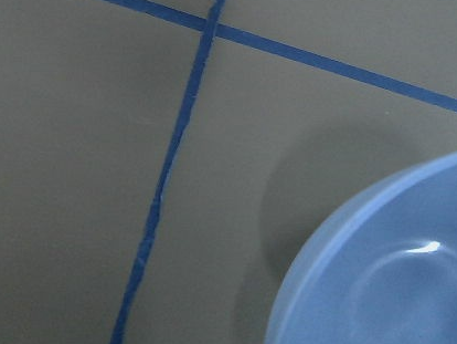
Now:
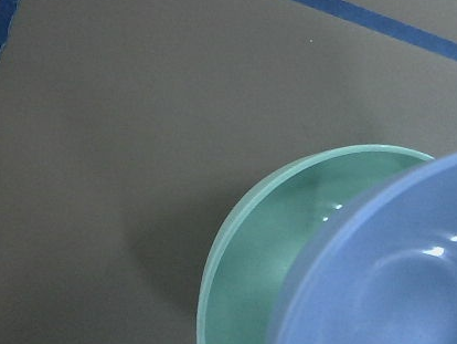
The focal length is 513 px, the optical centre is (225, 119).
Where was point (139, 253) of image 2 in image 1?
[274, 263]
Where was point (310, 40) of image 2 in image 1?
[386, 113]
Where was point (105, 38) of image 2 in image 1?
[251, 118]
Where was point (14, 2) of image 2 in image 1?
[194, 97]
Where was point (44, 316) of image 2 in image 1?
[213, 307]
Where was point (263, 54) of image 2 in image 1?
[355, 124]
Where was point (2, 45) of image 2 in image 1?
[186, 126]
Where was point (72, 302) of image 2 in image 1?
[230, 297]
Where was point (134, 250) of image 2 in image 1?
[270, 261]
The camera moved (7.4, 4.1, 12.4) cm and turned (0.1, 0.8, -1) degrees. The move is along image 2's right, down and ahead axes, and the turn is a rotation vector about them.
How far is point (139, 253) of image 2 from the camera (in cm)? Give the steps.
In image 1: (274, 263)
Lens distortion: small
Without the rotation = (274, 263) rotated by (-0.1, -0.8, 1) degrees = (264, 265)
Parallax in x = 264 - 139 = 125 px
Pixels from centre = 264 - 225 = 39 px
Depth = (focal length * move right - pixels from centre * move ahead) / parallax = (513 * 7.4 - 39 * 12.4) / 125 = (3796.2 - 483.6) / 125 = 3312.6 / 125 = 26.5 cm
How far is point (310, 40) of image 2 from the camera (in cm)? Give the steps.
In image 1: (386, 113)
Lens distortion: small
Without the rotation = (386, 113) rotated by (-0.1, -0.8, 1) degrees = (378, 117)
Parallax in y = 117 - 40 = 77 px
Pixels from centre = 117 - 119 = -2 px
Depth = (focal length * move down - pixels from centre * move ahead) / parallax = (513 * 4.1 - (-2) * 12.4) / 77 = (2103.3 - (-24.8)) / 77 = 2128.1 / 77 = 27.6 cm
